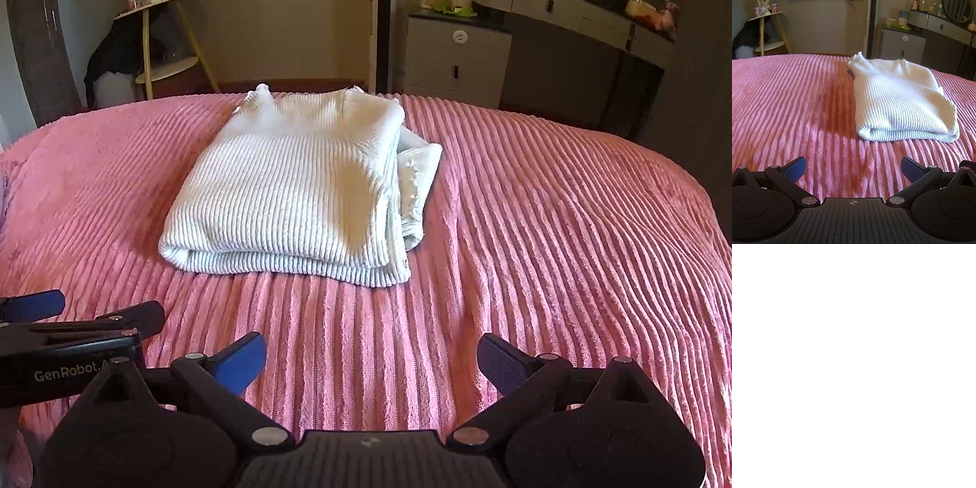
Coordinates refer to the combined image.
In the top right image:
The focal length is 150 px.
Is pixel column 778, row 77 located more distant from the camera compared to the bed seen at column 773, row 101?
yes
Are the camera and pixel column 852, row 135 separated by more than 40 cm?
no
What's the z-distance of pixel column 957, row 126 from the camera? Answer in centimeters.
approx. 19.8 cm
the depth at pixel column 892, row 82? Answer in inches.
approx. 10.3 in
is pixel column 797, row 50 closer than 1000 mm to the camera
no
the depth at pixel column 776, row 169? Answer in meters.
approx. 0.088 m
